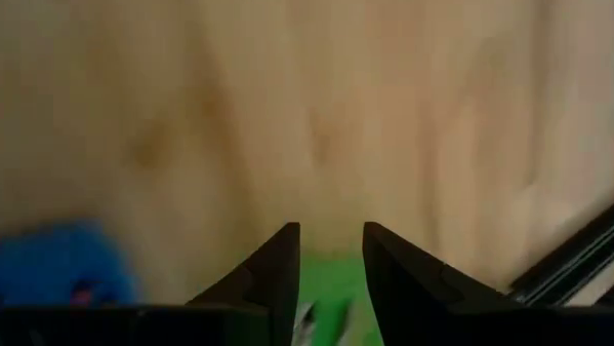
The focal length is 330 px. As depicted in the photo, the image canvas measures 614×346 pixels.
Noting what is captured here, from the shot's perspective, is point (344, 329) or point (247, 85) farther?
point (344, 329)

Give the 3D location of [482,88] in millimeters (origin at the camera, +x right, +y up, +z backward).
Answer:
(129, 62, -245)

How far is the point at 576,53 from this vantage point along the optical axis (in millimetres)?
293

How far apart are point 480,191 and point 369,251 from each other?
226mm

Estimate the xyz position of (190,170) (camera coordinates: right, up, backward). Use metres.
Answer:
(-0.056, 0.001, -0.160)

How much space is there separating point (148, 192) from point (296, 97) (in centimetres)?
8.7

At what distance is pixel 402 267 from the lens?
73 mm

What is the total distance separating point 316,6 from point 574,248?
16.46 inches

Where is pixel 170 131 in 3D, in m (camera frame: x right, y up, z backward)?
(-0.062, 0.019, -0.151)

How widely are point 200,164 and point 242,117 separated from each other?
3.1 centimetres

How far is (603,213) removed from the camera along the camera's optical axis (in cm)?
42.3

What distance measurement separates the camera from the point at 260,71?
16.3 cm

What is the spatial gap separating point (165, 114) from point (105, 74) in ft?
0.090

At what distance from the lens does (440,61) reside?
0.217 m

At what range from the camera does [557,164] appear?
0.331m

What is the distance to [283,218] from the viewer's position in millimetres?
193

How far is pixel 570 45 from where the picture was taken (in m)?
0.284

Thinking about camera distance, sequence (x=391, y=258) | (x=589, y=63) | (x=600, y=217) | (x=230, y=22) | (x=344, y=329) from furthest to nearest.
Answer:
(x=600, y=217) → (x=589, y=63) → (x=344, y=329) → (x=230, y=22) → (x=391, y=258)

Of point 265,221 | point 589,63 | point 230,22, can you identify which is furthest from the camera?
point 589,63

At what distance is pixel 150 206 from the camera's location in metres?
0.156

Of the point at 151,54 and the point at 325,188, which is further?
the point at 325,188

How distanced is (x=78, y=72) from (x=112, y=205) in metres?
0.058
